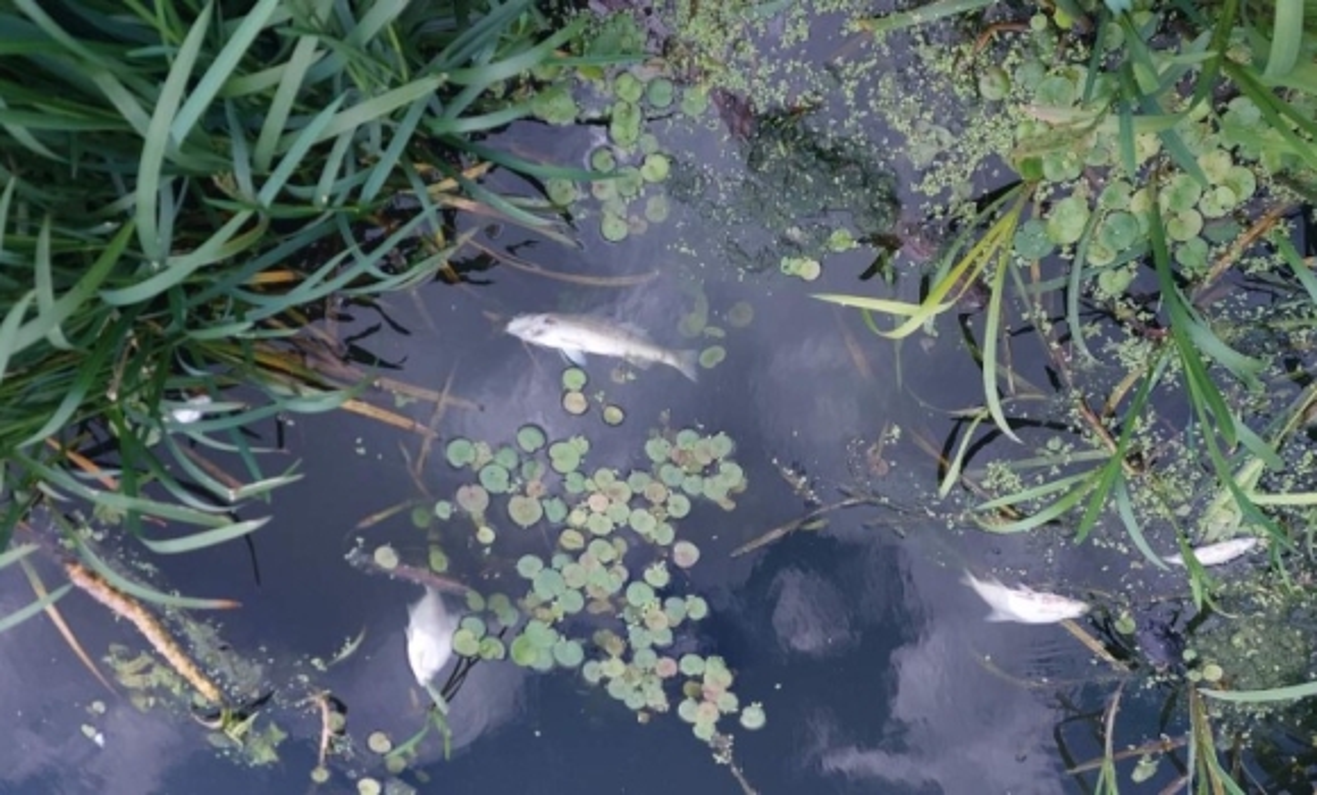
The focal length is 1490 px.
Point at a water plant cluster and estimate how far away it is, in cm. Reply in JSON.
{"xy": [600, 566], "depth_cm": 161.3}
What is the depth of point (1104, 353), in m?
1.590
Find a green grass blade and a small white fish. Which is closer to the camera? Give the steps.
Green grass blade: pixel (203, 537), depth ~ 139.5 cm
Small white fish: pixel (600, 341), depth ~ 159.5 cm
Comparison: 139.5 < 159.5
Answer: green grass blade
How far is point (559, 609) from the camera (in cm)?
162.2
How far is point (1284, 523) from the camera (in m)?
1.605
